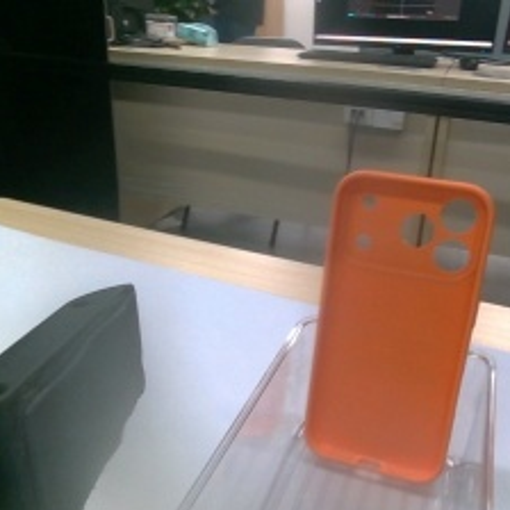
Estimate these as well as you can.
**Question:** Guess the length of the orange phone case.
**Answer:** My estimate is 15.2 cm.

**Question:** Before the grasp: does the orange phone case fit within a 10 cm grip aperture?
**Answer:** yes

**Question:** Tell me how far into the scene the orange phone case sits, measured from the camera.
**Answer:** The depth is 23.6 cm.

